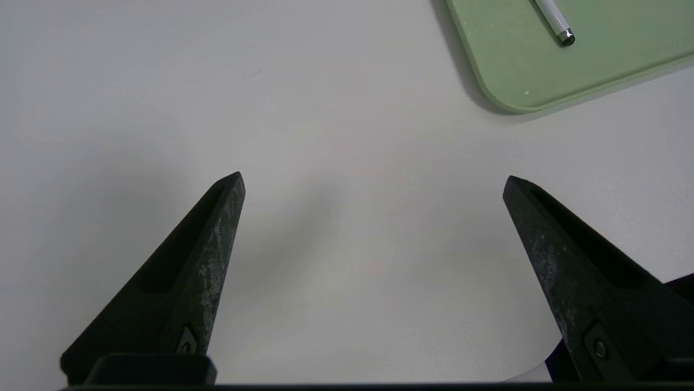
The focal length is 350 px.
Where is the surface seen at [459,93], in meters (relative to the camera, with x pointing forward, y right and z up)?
(0.253, 0.082, 0.076)

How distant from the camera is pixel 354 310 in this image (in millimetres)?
237

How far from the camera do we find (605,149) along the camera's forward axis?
25.0cm

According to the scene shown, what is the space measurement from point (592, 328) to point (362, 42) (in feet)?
0.765

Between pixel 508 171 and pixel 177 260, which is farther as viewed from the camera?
pixel 508 171

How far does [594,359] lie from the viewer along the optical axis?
7.9 cm

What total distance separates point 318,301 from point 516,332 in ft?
0.447

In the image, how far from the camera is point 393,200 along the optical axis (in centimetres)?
24.5

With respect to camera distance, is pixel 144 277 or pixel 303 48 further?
pixel 303 48

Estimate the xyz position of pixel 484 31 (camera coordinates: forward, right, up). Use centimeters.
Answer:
(25.6, 10.2, 12.3)

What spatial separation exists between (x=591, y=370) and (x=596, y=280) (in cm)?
2.2

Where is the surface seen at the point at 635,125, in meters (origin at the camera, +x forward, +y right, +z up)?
(0.252, 0.210, 0.053)

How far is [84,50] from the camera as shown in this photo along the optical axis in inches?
10.03

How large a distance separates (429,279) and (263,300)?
0.114 meters

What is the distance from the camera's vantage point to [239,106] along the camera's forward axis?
0.823 feet

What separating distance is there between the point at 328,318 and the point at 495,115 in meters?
0.186

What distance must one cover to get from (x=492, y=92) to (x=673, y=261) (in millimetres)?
173

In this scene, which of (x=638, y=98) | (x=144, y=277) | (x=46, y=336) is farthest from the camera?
(x=638, y=98)

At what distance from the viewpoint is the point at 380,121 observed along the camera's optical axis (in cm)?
25.0

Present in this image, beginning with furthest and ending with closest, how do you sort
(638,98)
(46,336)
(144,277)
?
(638,98) → (46,336) → (144,277)

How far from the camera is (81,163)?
246 millimetres

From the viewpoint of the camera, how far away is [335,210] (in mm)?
244

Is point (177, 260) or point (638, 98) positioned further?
point (638, 98)
